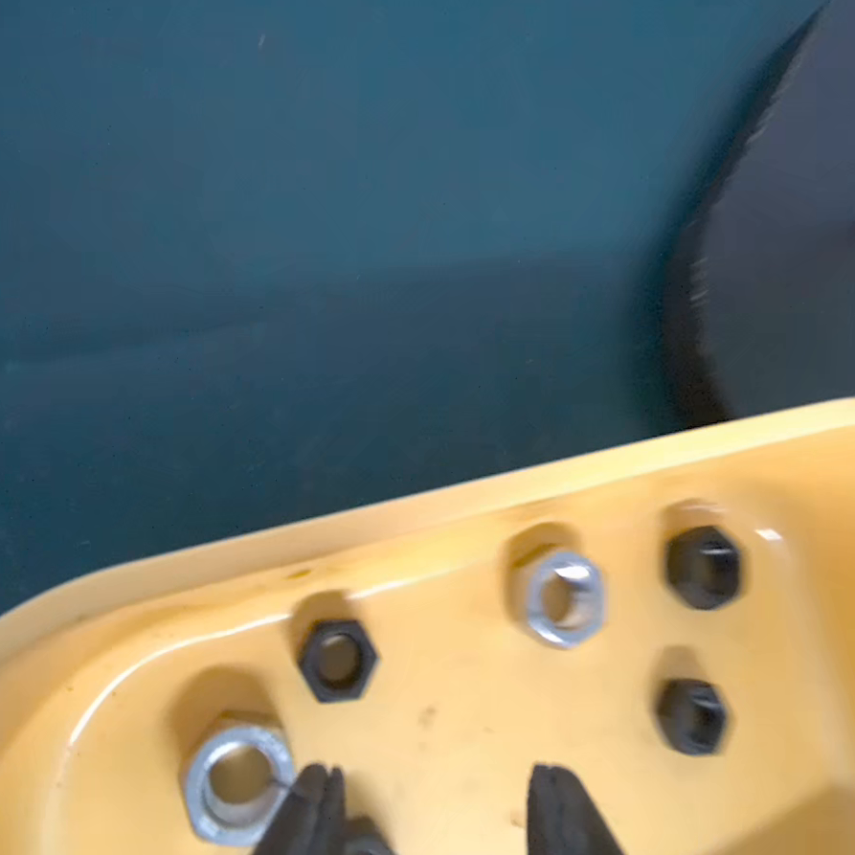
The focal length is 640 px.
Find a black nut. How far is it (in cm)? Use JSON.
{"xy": [337, 660], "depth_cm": 15.8}
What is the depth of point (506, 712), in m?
0.170
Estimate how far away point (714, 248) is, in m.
0.196
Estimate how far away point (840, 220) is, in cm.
21.4
